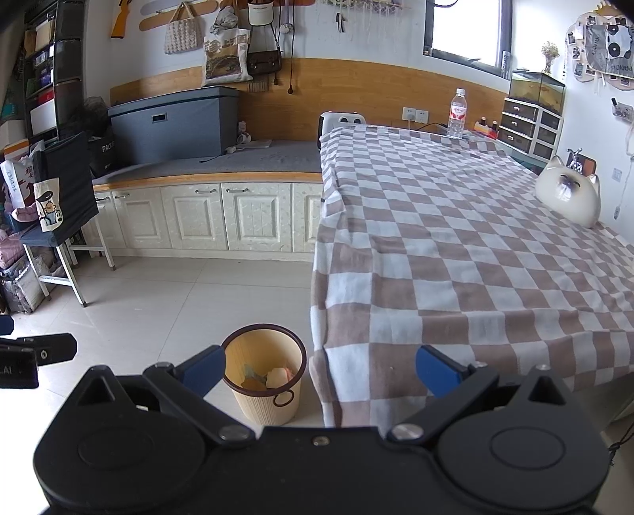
1. Is the spot at [108, 190] out past 3 meters from the camera?
No
2. Of the spot at [494, 139] and the spot at [344, 177], is the latter farther from the camera?
No
3. camera to the spot at [446, 172] distance pls
Around 0.6 meters.
4. Give me the range from the camera to the spot at [493, 159].
Estimated at 0.8 meters.
5. Along the viewing direction, how far away is the spot at [285, 27]?
Roughly 1.2 meters.
6. What's the z-distance of the spot at [411, 70] from the camera?
It's about 1.4 meters away.
